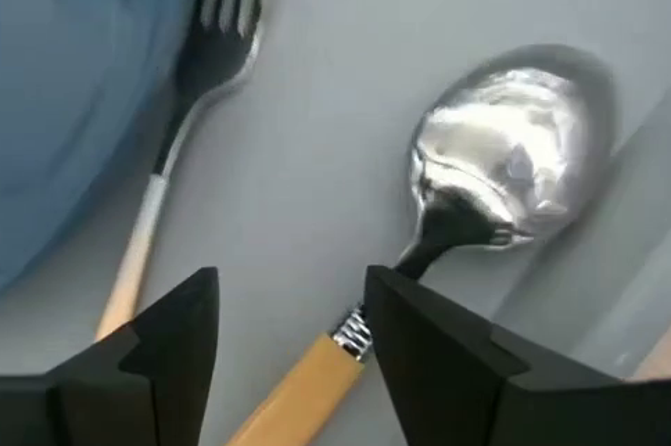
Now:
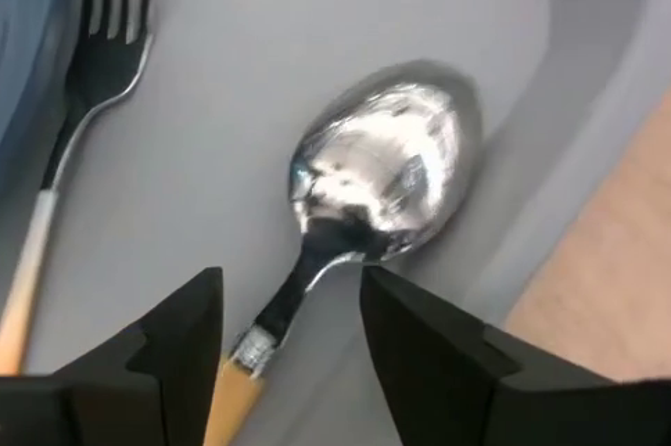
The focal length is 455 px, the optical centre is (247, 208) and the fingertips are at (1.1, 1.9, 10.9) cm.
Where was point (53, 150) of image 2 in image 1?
[165, 137]
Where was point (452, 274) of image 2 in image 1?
[593, 267]
